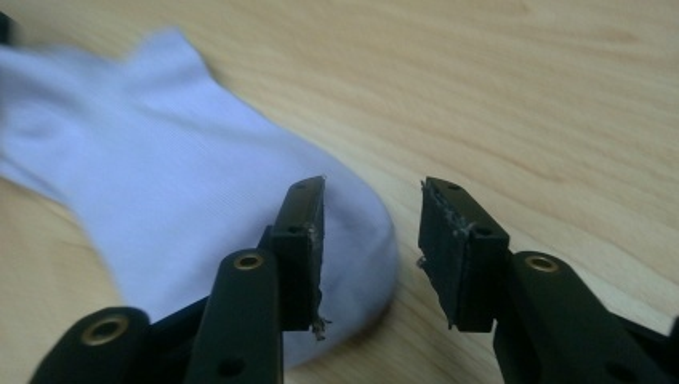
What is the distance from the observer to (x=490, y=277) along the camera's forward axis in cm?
7.2

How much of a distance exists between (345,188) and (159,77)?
106 millimetres

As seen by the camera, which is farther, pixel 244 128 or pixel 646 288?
pixel 244 128

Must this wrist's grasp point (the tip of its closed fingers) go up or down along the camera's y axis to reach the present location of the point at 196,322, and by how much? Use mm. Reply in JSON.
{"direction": "down", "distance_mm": 17}

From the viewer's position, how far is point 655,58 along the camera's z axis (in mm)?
156

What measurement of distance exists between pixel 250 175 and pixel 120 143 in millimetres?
59

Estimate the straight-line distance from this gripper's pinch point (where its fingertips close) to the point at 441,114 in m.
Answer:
0.065

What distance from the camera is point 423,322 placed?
10.8 cm

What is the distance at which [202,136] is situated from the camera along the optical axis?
12.5 cm

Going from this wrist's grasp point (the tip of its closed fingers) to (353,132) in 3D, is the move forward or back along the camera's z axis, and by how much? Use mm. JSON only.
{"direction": "forward", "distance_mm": 36}

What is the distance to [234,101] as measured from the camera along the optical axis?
0.506 ft

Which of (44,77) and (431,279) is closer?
(431,279)

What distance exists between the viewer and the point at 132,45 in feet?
0.625

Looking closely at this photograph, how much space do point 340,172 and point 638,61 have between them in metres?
0.145

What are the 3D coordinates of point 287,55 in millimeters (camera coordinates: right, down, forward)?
(-26, -69, 177)

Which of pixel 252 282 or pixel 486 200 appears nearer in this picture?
pixel 252 282

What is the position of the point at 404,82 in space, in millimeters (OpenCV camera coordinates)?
(30, -50, 161)

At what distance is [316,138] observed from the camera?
0.148 metres

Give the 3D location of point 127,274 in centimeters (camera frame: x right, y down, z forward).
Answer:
(-5.9, 2.3, 9.7)

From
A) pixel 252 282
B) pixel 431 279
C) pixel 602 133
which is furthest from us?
pixel 602 133

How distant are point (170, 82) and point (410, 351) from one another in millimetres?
148

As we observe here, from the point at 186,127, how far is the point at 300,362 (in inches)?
3.63

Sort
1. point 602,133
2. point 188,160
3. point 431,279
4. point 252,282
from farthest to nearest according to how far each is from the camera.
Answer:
point 602,133
point 188,160
point 431,279
point 252,282

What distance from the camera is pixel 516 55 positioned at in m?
0.164

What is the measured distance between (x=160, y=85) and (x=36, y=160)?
2.34 inches

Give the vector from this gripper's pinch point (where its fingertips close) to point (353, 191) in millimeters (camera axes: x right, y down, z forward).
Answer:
(-4, -7, 6)

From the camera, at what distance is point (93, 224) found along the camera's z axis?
0.123 m
